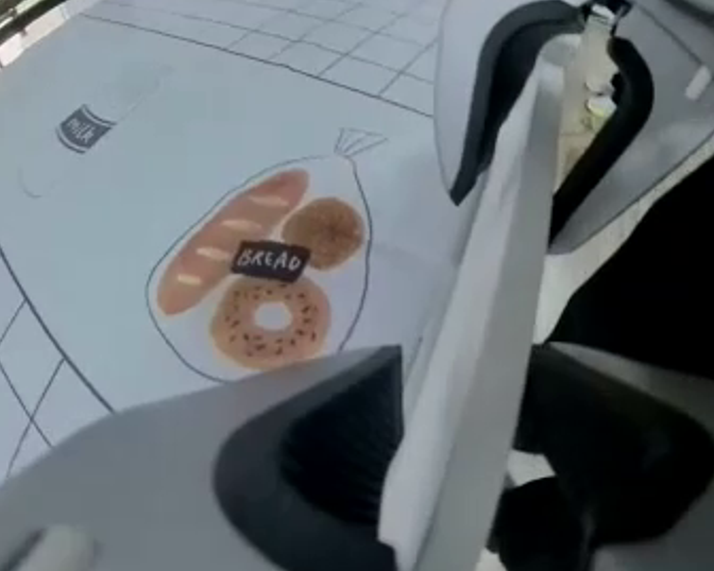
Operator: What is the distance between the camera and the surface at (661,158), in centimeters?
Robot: It's roughly 6.7 centimeters from the lens.
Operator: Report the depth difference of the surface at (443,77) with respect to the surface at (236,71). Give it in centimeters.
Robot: Depth difference is -18.8 centimeters.
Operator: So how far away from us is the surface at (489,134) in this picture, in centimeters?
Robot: 10.6 centimeters, roughly.
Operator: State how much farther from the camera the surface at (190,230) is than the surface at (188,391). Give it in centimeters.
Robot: The surface at (190,230) is 3.7 centimeters farther back.
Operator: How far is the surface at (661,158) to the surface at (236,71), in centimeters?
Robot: Somewhere around 36.3 centimeters.
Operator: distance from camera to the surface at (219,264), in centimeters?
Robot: 20.9 centimeters from the camera.
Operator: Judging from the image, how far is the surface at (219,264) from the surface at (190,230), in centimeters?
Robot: Roughly 3.7 centimeters in a straight line.
